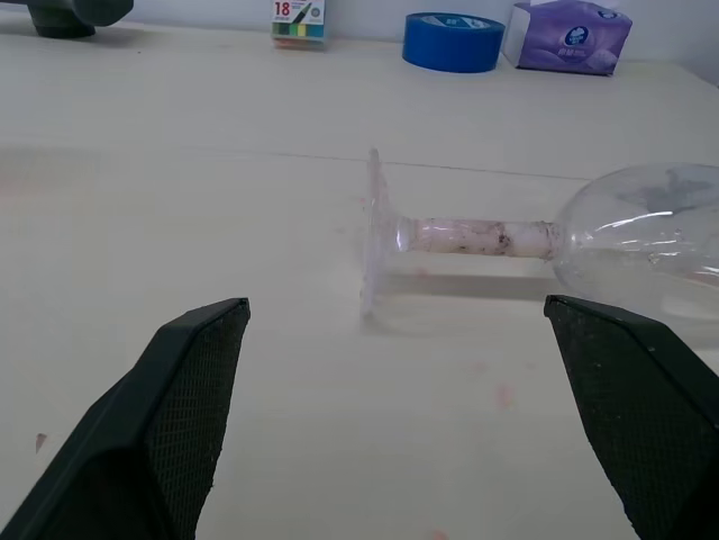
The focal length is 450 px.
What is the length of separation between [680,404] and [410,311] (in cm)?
12.6

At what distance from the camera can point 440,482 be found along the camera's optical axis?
0.411ft

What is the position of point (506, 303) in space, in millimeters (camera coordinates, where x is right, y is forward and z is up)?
(64, 191, -14)

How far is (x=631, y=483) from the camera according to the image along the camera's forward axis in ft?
0.23

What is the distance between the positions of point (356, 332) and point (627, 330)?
11.2cm

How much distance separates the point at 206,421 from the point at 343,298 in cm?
11.9

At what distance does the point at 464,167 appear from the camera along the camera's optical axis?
0.995 ft

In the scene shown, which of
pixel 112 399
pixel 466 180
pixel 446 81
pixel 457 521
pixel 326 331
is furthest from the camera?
pixel 446 81

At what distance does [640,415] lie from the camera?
70mm

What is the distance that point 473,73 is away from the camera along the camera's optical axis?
50.7 centimetres

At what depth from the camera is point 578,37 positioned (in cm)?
50.9

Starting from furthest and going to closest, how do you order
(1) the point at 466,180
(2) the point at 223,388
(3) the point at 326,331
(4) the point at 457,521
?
(1) the point at 466,180 > (3) the point at 326,331 > (4) the point at 457,521 > (2) the point at 223,388

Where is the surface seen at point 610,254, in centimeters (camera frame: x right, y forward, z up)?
(10.8, 18.8, 0.7)

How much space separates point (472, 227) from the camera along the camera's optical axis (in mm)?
189

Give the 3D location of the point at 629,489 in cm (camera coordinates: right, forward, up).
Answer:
(4.4, 7.1, -3.6)

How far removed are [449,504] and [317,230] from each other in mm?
147

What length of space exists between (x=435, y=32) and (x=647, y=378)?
51.1cm

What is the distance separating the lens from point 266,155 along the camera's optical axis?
0.30 metres

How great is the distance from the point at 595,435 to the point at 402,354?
90mm

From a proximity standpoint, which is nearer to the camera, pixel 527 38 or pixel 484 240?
pixel 484 240

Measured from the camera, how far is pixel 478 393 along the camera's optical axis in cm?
15.4

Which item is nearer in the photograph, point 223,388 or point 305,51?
point 223,388

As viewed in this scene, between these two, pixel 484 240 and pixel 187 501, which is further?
pixel 484 240
